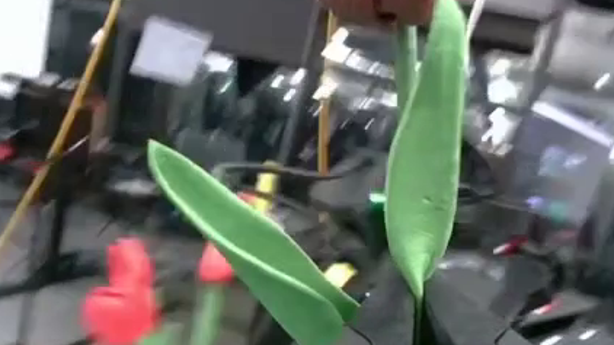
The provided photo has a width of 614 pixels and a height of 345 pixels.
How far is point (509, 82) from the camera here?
303.6cm

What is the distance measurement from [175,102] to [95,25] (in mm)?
771

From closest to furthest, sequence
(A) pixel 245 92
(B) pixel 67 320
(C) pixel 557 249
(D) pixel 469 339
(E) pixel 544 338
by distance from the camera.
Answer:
(D) pixel 469 339
(C) pixel 557 249
(E) pixel 544 338
(B) pixel 67 320
(A) pixel 245 92

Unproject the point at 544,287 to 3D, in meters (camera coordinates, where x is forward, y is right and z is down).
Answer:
(0.573, 0.311, 0.150)

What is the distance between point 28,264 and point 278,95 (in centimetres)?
184.4

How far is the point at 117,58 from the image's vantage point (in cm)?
365.5

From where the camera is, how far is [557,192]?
111.2cm

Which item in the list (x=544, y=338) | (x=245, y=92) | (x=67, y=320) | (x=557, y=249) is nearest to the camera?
(x=557, y=249)

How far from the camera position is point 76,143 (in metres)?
2.20

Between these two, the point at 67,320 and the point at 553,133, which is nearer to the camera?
the point at 553,133

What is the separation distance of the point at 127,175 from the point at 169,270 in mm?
909

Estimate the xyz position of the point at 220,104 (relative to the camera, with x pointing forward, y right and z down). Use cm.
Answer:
(357.1, -61.0, -48.7)

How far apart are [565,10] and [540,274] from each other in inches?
116.40

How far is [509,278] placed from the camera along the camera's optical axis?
605 millimetres

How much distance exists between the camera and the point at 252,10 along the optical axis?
337.2 centimetres

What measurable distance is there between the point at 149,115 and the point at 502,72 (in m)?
2.50

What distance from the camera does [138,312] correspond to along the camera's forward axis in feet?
1.07

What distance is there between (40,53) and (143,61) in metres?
0.83

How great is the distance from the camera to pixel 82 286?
2.74 metres

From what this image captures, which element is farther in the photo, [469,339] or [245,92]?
[245,92]

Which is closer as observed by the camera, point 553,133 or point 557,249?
point 557,249

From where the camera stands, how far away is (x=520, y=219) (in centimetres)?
50.9

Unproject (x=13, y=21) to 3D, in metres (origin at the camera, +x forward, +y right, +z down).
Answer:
(3.698, -2.044, -1.055)
